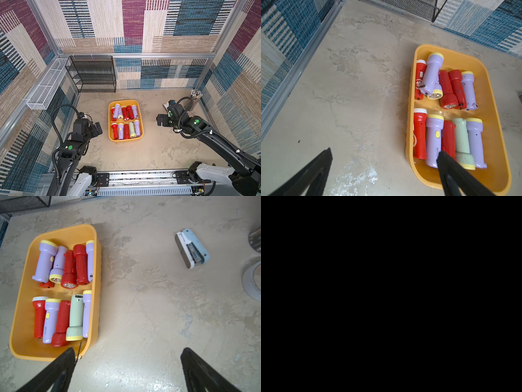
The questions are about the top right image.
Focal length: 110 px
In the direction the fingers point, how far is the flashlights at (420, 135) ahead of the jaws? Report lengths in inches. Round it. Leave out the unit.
6
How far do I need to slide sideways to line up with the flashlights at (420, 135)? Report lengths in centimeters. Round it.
right by 9
